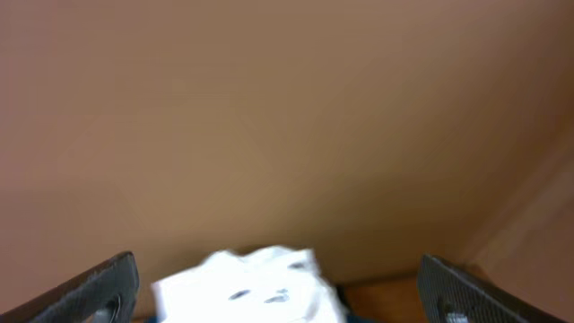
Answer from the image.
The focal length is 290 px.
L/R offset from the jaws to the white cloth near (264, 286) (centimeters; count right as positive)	-1.7
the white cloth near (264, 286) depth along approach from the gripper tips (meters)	0.106
